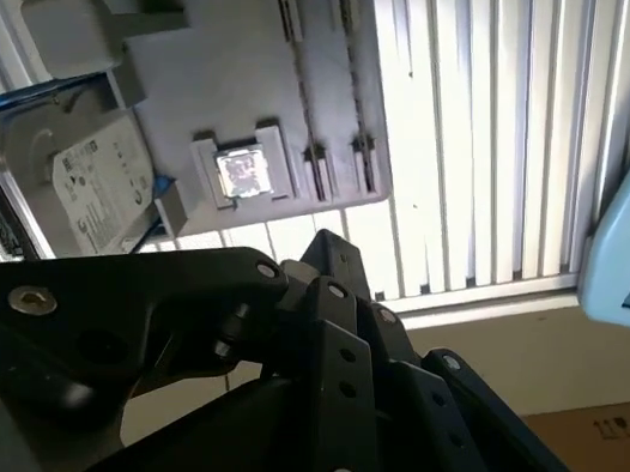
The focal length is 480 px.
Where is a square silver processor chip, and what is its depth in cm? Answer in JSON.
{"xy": [243, 171], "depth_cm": 34.2}
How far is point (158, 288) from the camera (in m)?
0.09
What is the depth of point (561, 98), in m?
0.33
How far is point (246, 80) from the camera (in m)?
0.32
